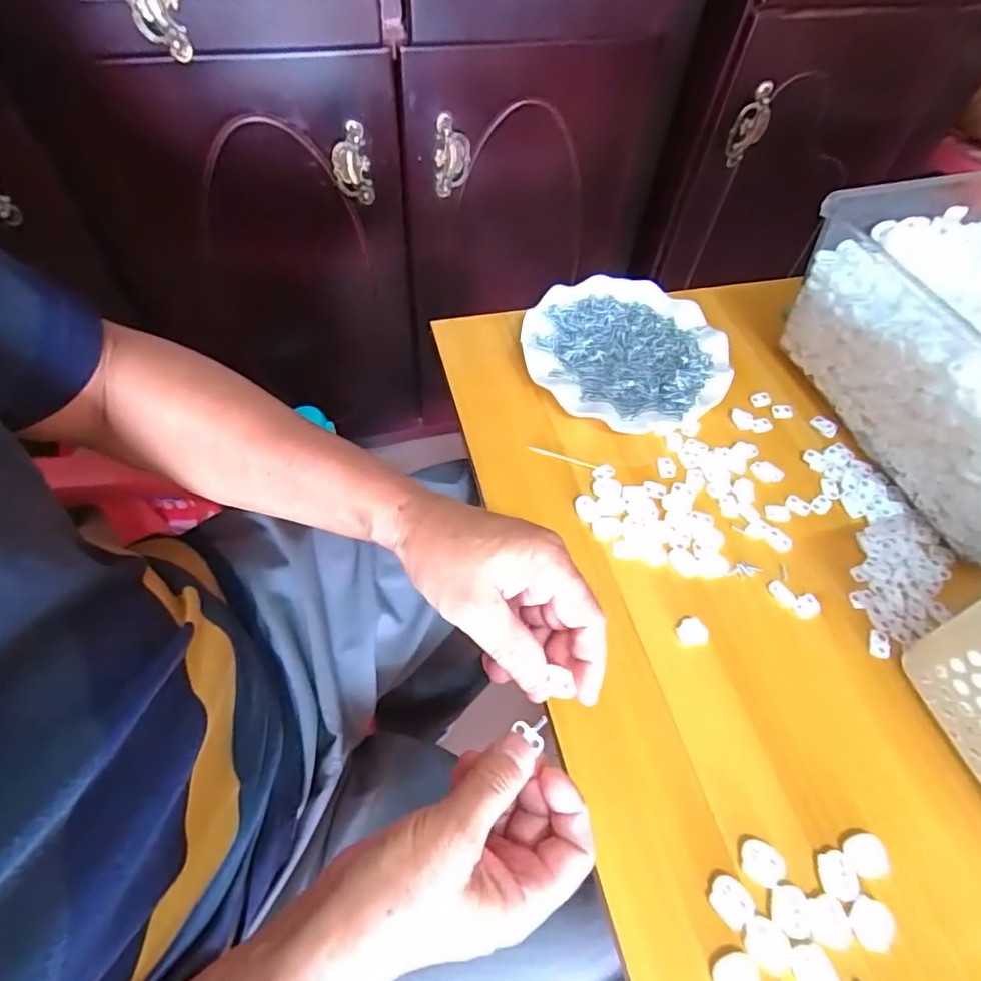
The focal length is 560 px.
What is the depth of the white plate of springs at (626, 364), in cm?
51.4
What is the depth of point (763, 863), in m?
0.31
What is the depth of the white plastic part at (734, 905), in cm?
30.1
